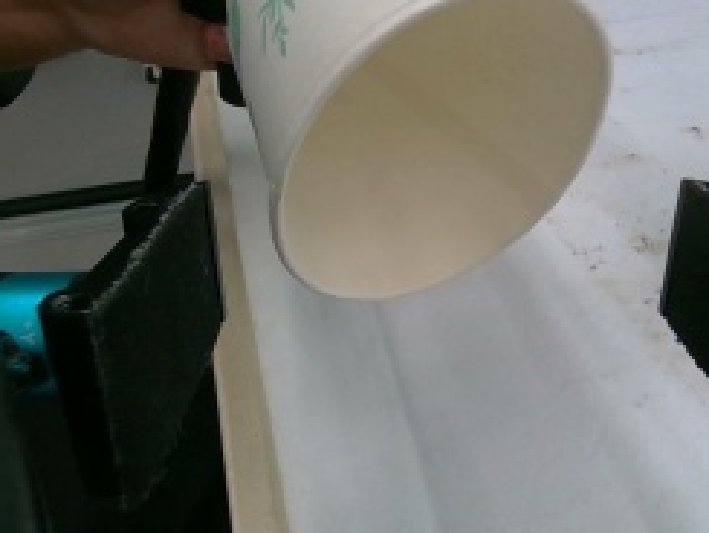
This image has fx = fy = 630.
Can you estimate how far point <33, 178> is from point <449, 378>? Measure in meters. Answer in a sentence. From point <449, 378> to point <33, 178> it is 1.619 m.
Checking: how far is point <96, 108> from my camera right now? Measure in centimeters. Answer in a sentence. From the lens, point <96, 108> is about 188.8 cm away.
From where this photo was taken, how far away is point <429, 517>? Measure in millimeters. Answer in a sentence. The z-distance from the camera to point <429, 517> is 186 mm.
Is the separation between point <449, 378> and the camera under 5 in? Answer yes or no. no
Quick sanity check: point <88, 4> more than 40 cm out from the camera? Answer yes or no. no
